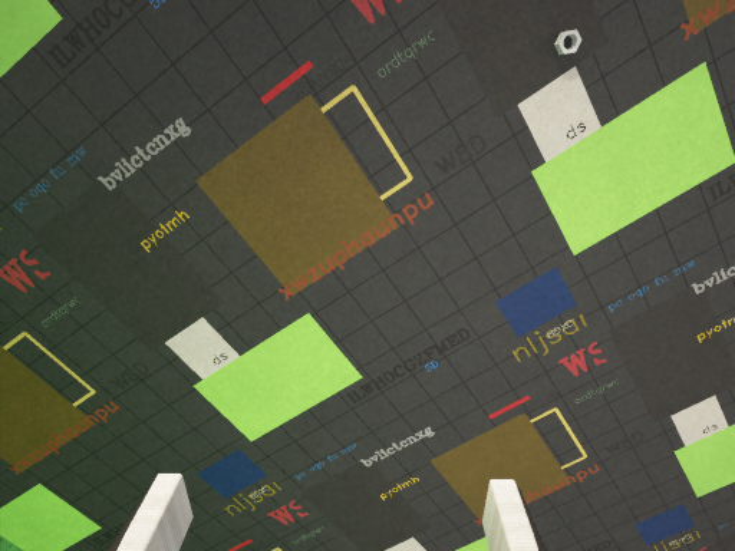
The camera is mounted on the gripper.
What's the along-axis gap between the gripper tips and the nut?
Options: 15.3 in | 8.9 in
8.9 in
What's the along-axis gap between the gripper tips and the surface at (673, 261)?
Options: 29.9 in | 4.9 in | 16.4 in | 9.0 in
9.0 in
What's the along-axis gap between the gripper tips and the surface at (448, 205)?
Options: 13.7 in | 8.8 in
8.8 in
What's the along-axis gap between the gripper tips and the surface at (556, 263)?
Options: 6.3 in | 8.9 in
8.9 in
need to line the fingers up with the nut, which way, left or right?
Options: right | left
right
